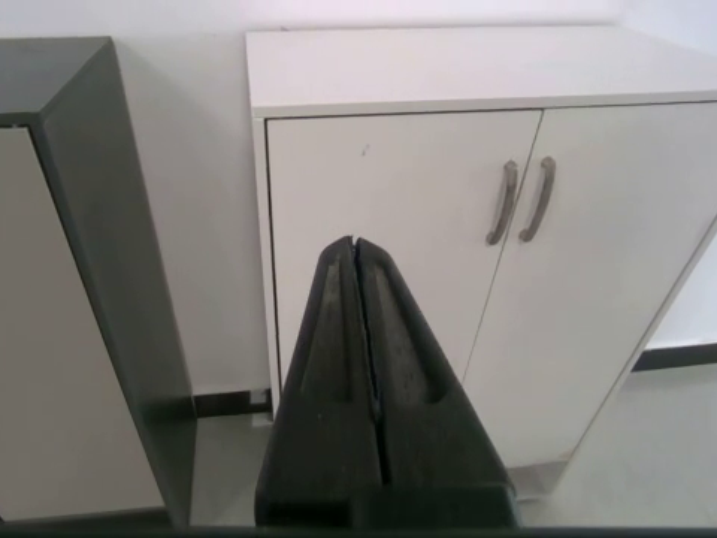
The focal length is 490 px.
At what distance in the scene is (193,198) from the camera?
716 mm

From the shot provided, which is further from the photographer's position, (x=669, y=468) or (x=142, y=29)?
(x=669, y=468)

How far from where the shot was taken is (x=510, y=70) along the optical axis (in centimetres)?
49.0

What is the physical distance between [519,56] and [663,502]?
2.969 ft

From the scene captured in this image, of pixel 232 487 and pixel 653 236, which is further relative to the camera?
pixel 232 487

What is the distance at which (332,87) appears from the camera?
42.2cm

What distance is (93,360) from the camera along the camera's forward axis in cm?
50.8

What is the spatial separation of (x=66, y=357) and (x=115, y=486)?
0.939ft

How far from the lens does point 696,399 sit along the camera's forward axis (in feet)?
3.846

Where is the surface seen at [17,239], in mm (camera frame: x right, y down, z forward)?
(-294, -25, 402)

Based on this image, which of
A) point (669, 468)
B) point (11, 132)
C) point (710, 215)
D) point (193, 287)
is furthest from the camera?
point (669, 468)

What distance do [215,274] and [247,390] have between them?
319mm

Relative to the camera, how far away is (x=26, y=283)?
431 millimetres

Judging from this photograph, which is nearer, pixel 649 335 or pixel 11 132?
pixel 11 132

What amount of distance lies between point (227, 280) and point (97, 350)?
33.5 cm

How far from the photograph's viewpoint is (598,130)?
0.462m

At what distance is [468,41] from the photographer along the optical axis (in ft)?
1.944

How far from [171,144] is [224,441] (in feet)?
2.003

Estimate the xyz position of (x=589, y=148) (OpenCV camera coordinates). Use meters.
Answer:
(0.208, -0.109, 0.473)

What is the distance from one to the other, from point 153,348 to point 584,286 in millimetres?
557

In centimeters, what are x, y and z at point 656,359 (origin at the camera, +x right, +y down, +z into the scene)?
(69.7, 21.4, 123.0)

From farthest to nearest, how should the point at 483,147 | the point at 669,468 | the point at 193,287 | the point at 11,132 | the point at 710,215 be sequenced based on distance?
1. the point at 669,468
2. the point at 193,287
3. the point at 710,215
4. the point at 483,147
5. the point at 11,132

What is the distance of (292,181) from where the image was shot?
420 millimetres
